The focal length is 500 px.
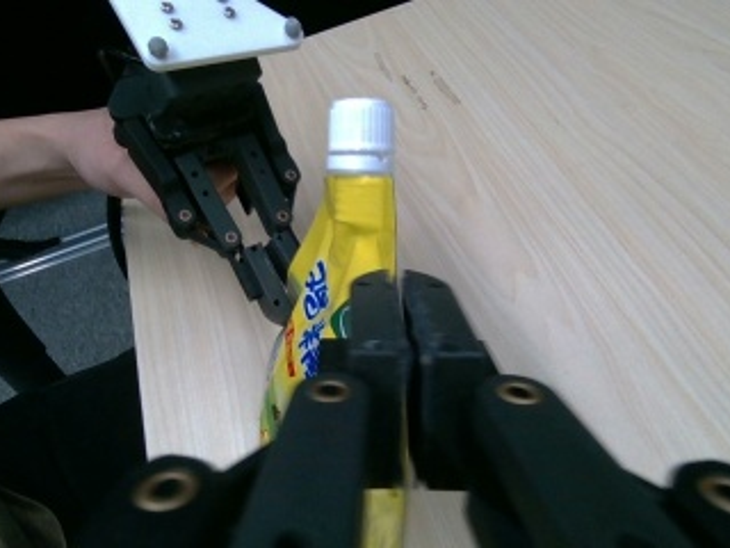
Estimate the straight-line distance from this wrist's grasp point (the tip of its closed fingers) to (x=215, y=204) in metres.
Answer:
0.140

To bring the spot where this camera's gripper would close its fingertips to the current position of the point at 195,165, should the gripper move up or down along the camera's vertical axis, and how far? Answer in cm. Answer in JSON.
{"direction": "up", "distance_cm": 5.7}

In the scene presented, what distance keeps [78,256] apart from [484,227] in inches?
48.54

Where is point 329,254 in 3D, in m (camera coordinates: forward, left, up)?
(0.134, 0.010, 0.005)

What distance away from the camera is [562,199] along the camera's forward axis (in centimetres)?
34.3

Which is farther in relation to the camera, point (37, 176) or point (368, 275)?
point (37, 176)

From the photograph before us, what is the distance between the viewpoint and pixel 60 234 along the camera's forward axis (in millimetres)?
1291

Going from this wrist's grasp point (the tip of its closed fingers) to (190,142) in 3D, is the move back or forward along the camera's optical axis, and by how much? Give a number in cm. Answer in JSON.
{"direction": "forward", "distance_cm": 11.7}

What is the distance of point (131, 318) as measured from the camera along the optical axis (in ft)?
3.715

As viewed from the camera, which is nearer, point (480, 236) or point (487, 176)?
point (480, 236)

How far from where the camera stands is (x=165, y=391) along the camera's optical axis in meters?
0.302

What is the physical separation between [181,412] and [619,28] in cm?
46.5

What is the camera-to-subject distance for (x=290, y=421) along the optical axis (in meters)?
0.063

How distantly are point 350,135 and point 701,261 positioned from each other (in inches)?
11.01

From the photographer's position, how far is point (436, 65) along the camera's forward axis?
44.2cm

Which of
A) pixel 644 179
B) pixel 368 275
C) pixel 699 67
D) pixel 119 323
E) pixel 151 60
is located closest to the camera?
pixel 368 275

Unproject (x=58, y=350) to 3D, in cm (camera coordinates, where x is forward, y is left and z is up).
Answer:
(111.3, 70.9, -17.7)

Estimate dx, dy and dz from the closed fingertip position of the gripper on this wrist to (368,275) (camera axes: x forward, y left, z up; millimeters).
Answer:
(2, 4, 6)

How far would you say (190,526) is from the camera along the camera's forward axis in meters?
0.049

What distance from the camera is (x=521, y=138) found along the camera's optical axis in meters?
0.380

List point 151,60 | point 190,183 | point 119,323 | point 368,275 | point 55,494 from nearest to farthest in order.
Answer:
point 368,275 → point 151,60 → point 190,183 → point 55,494 → point 119,323

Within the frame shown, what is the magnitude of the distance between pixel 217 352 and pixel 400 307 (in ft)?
0.803

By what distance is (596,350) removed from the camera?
0.284 metres

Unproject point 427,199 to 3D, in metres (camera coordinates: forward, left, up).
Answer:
(0.360, -0.045, 0.053)

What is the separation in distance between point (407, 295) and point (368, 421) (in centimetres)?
4.1

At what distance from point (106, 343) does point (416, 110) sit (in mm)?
982
